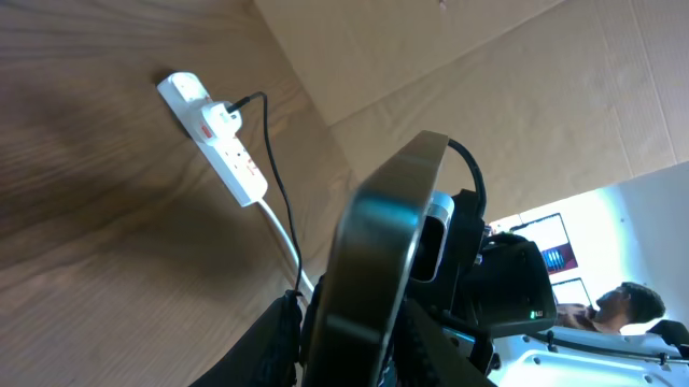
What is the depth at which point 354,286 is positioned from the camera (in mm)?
66

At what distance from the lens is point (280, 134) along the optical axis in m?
0.695

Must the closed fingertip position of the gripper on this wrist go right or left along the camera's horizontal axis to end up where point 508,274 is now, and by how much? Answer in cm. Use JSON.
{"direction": "right", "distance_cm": 10.7}

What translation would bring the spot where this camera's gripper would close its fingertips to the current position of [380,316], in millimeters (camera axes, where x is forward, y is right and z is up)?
(-29, 7, 11)

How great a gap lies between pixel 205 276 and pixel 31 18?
32.8 centimetres

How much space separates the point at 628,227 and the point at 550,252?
0.955 metres

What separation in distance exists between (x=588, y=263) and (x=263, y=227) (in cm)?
379.4

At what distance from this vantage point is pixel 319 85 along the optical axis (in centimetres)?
86.7

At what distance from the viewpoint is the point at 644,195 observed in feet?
9.849

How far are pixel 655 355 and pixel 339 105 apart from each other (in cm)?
73.5

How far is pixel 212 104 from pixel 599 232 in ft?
12.378

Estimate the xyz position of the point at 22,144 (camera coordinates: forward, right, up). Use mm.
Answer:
(310, -291, 44)

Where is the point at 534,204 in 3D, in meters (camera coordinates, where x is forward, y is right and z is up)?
(0.845, 0.456, -0.026)

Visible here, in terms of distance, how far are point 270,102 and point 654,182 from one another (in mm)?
3569

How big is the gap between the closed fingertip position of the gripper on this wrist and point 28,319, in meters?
0.311

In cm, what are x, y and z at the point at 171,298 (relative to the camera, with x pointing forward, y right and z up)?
(37.7, -19.0, -11.3)

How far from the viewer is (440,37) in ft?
2.439

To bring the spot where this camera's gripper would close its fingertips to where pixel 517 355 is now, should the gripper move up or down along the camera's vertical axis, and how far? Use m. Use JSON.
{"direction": "down", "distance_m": 0.109}

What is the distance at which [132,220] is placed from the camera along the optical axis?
1.221ft

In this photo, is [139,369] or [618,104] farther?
[618,104]

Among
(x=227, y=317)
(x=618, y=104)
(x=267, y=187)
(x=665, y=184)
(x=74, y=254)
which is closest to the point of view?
(x=74, y=254)

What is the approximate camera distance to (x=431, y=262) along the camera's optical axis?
0.164 metres

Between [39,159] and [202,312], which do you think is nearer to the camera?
[39,159]

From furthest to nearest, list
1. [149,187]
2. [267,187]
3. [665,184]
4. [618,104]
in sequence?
[665,184]
[618,104]
[267,187]
[149,187]

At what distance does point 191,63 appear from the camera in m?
0.546

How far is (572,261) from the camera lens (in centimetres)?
281.6
